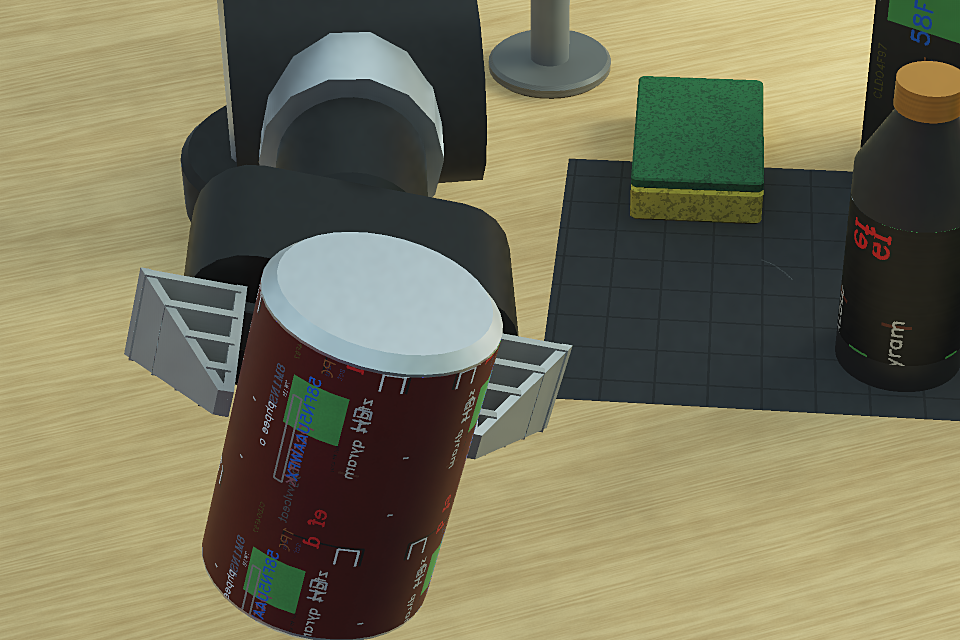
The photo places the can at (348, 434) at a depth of 65.7 centimetres.
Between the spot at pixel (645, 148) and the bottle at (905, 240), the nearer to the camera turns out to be the bottle at (905, 240).
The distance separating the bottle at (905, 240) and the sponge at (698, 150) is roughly 18.9 centimetres.
